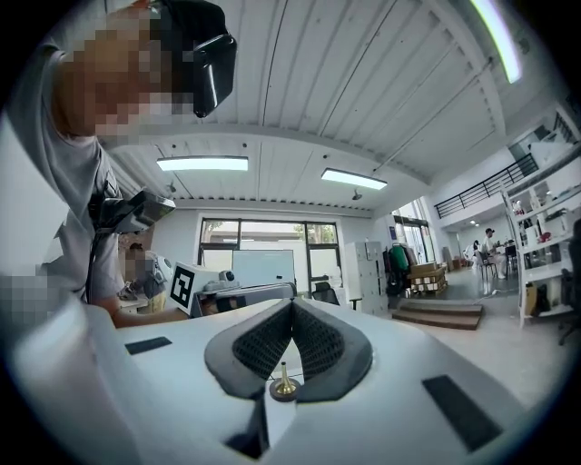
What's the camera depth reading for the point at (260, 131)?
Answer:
1.35 m.
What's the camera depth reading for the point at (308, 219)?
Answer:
3.67 m.
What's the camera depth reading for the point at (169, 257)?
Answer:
2.51 m.
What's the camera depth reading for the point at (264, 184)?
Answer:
2.57 m.
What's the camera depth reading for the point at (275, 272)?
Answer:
2.57 m.
